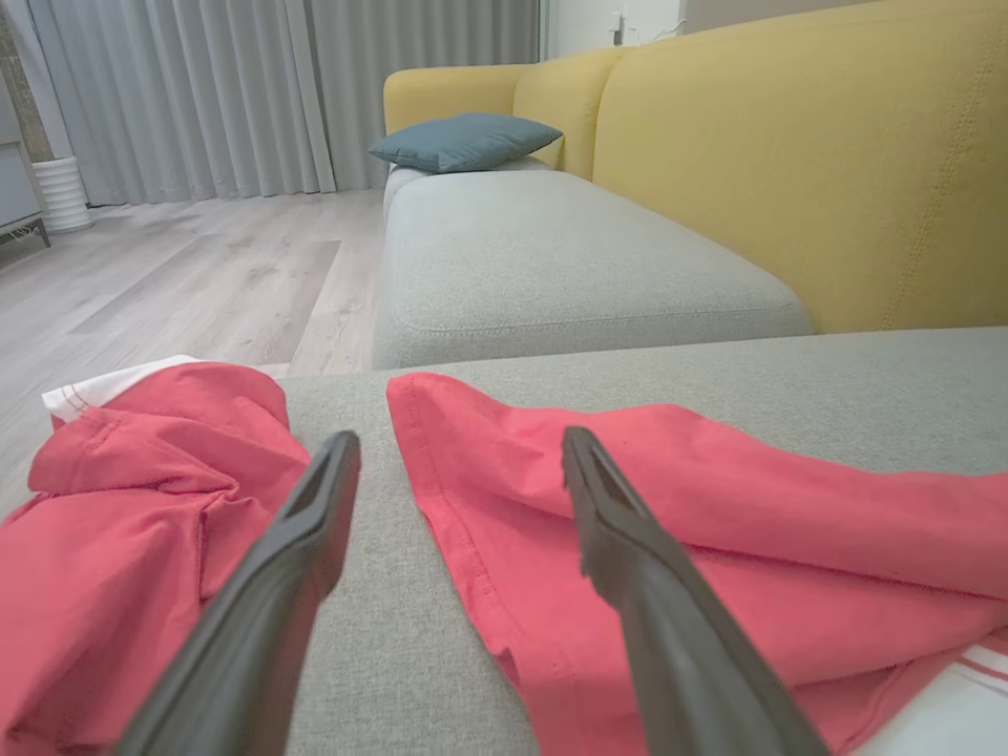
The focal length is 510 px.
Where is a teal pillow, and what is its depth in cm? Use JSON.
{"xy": [463, 142], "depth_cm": 156.5}
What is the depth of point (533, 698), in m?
0.16
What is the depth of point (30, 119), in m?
2.56
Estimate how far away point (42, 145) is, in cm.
262.5
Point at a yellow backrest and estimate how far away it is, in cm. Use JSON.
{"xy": [836, 156], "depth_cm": 63.7}
